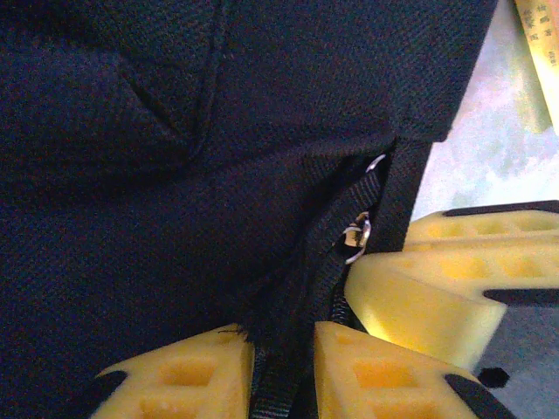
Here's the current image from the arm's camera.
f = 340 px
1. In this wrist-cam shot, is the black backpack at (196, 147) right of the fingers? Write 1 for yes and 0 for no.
0
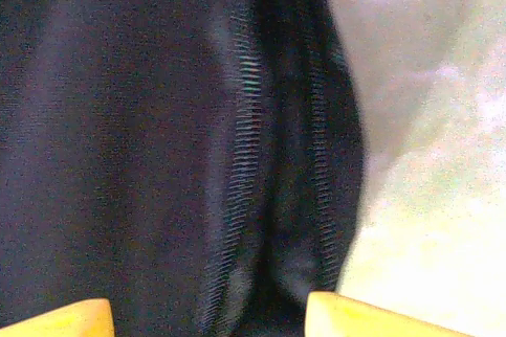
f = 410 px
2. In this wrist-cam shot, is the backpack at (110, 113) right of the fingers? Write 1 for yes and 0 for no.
0
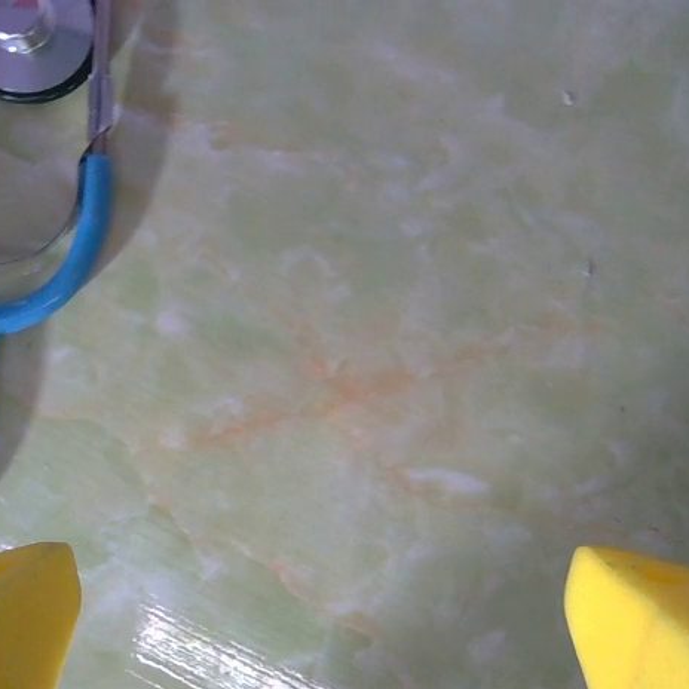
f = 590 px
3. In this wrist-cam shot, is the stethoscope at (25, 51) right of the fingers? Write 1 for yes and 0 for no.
0
